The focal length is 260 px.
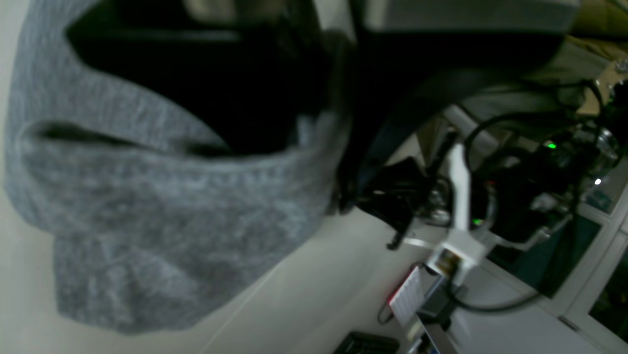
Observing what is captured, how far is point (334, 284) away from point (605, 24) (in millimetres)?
1202

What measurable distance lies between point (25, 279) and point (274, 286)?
10.27 inches

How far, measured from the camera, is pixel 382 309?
27.70 inches

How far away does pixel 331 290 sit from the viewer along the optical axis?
0.492 metres

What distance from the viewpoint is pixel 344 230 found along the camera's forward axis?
1.398ft

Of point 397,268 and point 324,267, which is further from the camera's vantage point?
point 397,268

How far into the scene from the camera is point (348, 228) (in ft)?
1.419

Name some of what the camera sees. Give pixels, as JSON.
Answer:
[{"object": "cloth", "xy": [171, 212]}]

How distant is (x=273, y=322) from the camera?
419 mm

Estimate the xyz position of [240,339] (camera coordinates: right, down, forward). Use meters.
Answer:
(-0.106, 0.235, 0.388)

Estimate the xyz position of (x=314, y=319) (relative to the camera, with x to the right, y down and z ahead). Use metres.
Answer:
(0.002, 0.267, 0.500)

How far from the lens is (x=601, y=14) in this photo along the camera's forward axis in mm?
814

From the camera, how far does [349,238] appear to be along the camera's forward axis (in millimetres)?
448

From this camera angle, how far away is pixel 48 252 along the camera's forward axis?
0.637 ft

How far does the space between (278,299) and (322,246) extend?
0.335 feet

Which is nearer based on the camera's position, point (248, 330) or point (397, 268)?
point (248, 330)

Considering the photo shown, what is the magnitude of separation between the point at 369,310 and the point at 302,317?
9.89 inches
